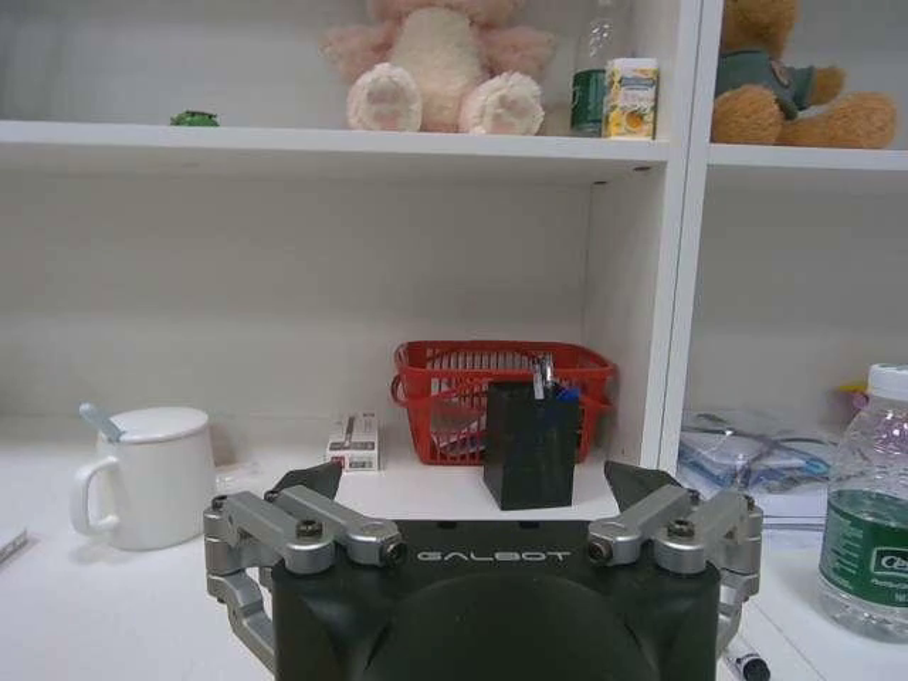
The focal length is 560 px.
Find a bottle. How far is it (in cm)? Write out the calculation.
Location: (870, 497)
Edge pixels: (863, 407), (863, 624)
Apparent span = 624 - 407 = 217 px
Actual span ~ 14.1 cm
Depth = focal length * actual span / apparent span = 560 * 14.1 / 217 = 36.4 cm
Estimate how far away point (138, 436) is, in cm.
43.3
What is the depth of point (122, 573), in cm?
41.4
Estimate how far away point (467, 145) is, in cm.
49.7
